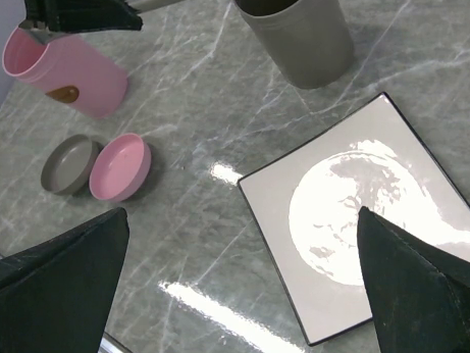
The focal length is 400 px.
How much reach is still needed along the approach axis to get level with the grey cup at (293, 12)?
around 11.8in
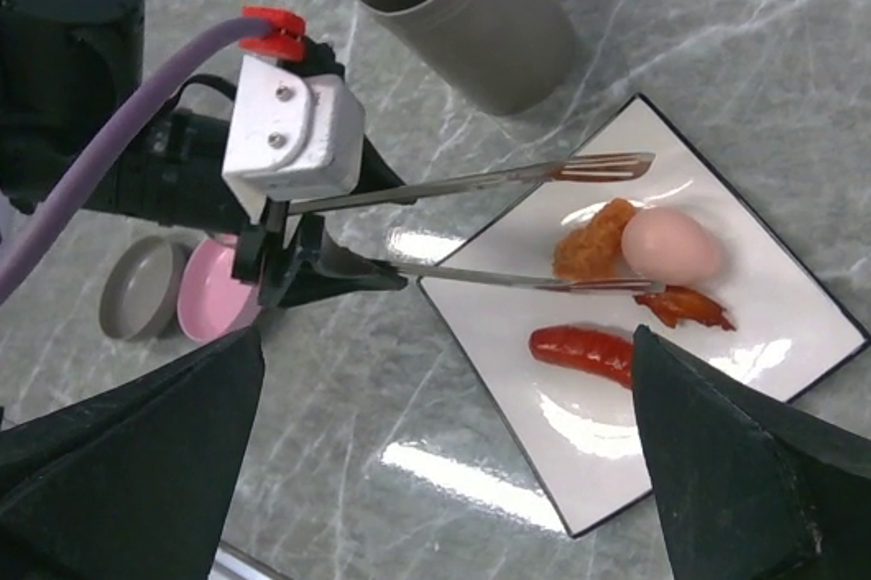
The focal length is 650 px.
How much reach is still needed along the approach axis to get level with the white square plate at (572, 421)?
around 4.5in
